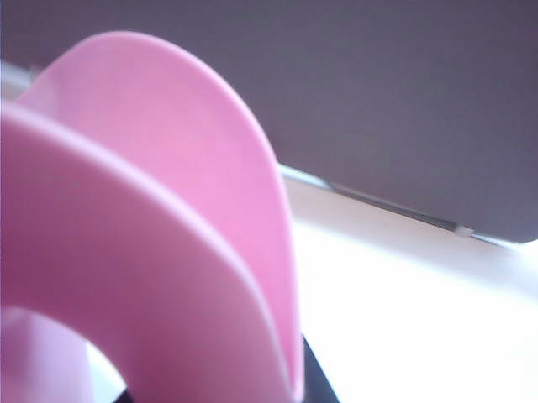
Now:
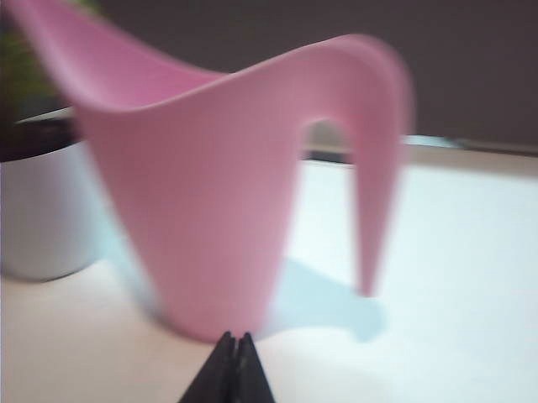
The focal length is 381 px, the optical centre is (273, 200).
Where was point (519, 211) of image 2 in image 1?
[367, 314]
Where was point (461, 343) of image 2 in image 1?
out of view
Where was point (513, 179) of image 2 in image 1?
[369, 252]
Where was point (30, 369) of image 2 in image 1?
out of view
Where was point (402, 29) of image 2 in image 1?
[291, 50]
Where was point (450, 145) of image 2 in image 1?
[320, 184]
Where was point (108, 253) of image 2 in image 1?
out of view
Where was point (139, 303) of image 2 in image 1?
out of view
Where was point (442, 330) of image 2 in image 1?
out of view
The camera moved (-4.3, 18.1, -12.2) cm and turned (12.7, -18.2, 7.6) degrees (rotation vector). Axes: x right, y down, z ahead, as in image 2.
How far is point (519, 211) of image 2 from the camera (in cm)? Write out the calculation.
Same point in image 1: (367, 314)
Lens distortion: small
Without the rotation = (367, 314) rotated by (-12.7, 18.2, -7.6) degrees = (557, 416)
Disparity in y = 416 - 211 = 205 px
Pixels from centre = 416 - 200 = 216 px
Depth = (focal length × move down - pixels from centre × move ahead) / disparity = (381 × 18.1 - 216 × (-12.2)) / 205 = (6896.1 - (-2635.2)) / 205 = 9531.3 / 205 = 46.5 cm
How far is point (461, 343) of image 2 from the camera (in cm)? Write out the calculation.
Same point in image 1: out of view, so can't triangulate
Depth ≈ 28.4 cm
